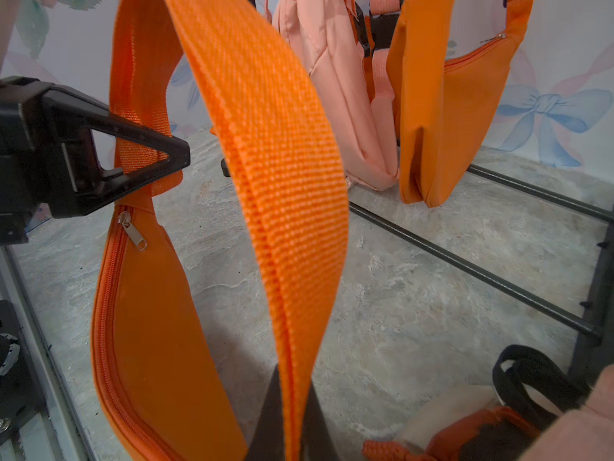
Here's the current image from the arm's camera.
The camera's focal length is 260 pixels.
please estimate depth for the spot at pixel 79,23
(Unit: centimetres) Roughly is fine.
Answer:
45 centimetres.
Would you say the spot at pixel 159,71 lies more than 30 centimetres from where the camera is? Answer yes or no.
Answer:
No.
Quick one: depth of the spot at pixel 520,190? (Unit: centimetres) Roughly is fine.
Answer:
43 centimetres.
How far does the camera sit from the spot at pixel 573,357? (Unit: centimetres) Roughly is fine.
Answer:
28 centimetres.
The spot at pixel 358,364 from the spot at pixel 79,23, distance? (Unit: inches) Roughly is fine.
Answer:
28 inches.
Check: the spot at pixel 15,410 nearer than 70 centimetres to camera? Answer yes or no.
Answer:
Yes.
